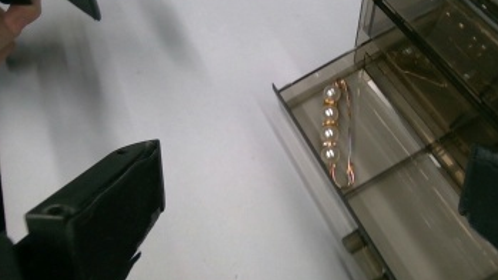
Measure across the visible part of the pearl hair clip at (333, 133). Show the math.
Real span ≈ 2.0 cm
Opposite edges: (322, 134), (352, 133)
Span in the image = √((352 − 322)² + (134 − 133)²) = 30 px
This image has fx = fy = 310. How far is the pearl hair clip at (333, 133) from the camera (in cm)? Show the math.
Depth = focal length × real span / span in the image = 310 × 2.0 / 30 = 20.7 cm
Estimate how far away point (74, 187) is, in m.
0.063
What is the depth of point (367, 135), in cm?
20.2
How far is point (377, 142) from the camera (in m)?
0.200
